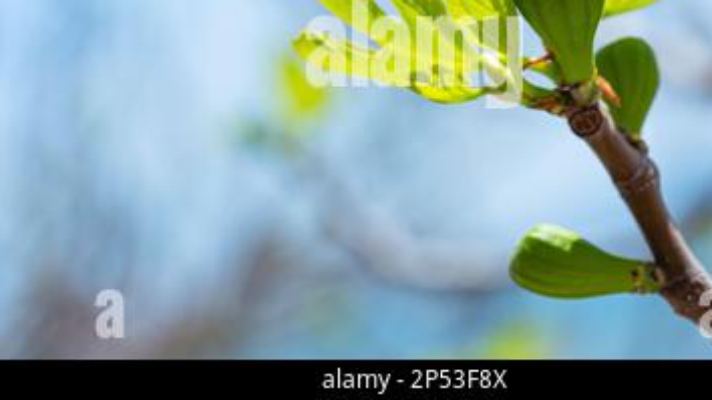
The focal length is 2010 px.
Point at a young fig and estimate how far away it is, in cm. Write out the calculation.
Pixel: (576, 266)
Edge pixels: (513, 256), (658, 282)
Size in pixels = √((658 − 513)² + (282 − 256)²) = 147 px
True size ≈ 3.0 cm
Distance = focal length × true size ÷ size in pixels = 2010 × 3.0 ÷ 147 = 41.0 cm
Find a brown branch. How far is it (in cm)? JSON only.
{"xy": [666, 234], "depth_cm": 40.2}
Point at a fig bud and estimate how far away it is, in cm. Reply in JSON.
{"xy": [562, 1], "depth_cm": 37.5}
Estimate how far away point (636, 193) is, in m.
0.398
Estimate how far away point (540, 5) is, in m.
0.377
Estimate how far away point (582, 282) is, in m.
0.415
